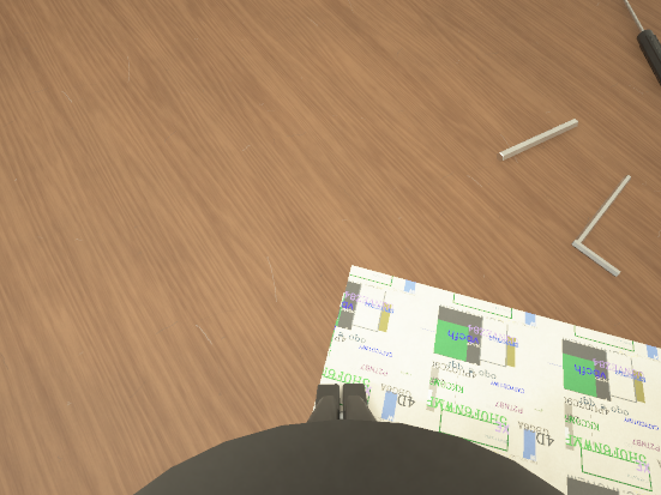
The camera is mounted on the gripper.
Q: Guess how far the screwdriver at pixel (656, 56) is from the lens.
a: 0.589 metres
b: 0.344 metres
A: b
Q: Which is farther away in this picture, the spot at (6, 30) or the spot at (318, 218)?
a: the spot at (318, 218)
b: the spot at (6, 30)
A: b
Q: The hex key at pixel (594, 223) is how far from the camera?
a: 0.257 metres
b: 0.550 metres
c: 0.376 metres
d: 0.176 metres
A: a
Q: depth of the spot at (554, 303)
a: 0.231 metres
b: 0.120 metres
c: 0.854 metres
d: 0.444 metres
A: a
